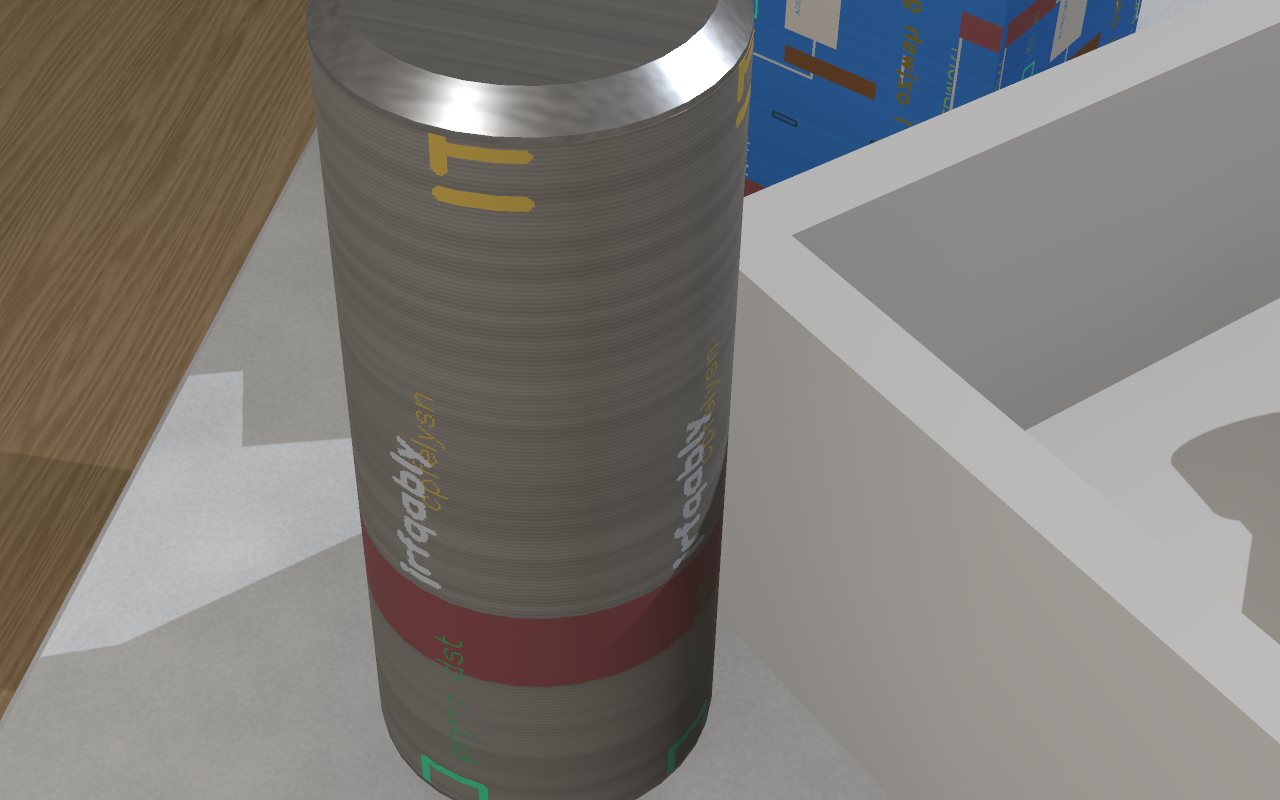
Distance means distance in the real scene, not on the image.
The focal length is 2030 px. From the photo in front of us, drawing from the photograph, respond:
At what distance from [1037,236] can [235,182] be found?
136.2cm

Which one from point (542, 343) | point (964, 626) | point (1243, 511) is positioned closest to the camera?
point (542, 343)

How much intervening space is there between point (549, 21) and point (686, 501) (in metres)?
0.07

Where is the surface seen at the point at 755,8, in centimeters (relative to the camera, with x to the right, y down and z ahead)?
(2.3, -7.6, 39.6)

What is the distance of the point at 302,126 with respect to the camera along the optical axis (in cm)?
169.2

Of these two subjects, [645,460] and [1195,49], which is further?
[1195,49]

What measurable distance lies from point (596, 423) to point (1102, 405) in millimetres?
156

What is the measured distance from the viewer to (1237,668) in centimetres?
24.0

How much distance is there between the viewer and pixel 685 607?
0.950 ft

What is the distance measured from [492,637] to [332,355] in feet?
0.41

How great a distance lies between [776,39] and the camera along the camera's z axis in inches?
15.64

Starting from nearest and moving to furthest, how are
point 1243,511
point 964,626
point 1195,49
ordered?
point 964,626 → point 1195,49 → point 1243,511

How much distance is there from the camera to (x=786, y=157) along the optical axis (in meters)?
0.41

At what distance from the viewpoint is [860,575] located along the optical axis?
11.72 inches

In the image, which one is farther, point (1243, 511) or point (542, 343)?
point (1243, 511)

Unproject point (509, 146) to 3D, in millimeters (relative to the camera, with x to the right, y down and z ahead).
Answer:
(-14, -28, 223)

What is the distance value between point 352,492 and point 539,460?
11.5cm

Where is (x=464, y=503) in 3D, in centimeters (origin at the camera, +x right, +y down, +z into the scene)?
(-2.3, 1.3, 26.3)

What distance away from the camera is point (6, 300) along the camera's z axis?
1.52 m

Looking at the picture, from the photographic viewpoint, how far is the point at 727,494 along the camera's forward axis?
1.061 ft

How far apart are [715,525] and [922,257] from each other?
0.06m

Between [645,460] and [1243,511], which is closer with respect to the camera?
[645,460]

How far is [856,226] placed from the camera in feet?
1.01
